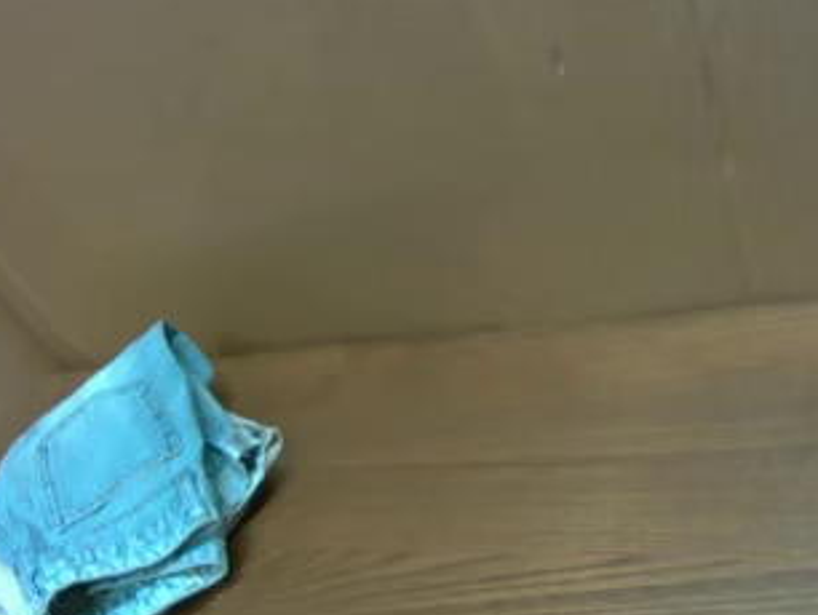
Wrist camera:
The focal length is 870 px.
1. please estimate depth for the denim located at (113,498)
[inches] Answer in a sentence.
Measured from the camera, the denim located at (113,498) is 30.2 in away.
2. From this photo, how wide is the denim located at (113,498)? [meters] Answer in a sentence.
In reality, the denim located at (113,498) is 0.231 m wide.
